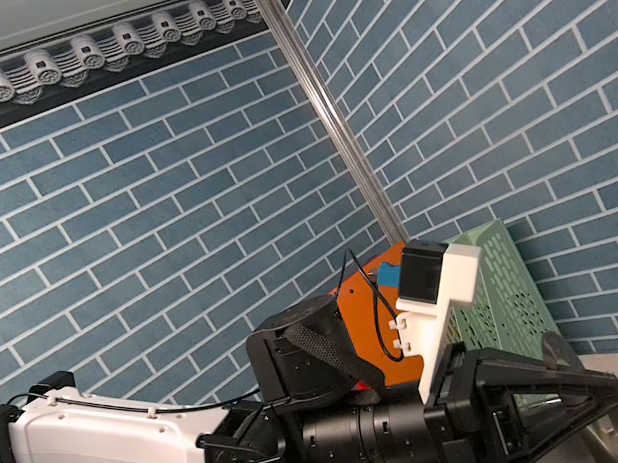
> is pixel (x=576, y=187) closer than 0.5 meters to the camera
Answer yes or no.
No.
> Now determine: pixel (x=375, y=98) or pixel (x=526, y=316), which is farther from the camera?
Pixel (x=375, y=98).
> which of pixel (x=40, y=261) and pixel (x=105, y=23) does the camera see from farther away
Pixel (x=105, y=23).
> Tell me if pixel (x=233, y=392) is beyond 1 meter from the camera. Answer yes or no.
No.
